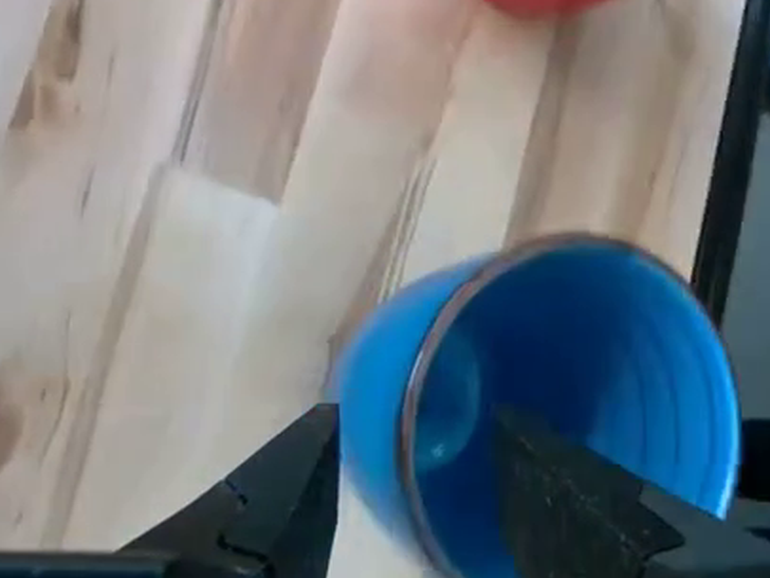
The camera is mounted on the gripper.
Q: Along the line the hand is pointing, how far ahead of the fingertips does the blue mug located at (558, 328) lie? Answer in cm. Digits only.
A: 5.7
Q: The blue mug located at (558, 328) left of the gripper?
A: Nope
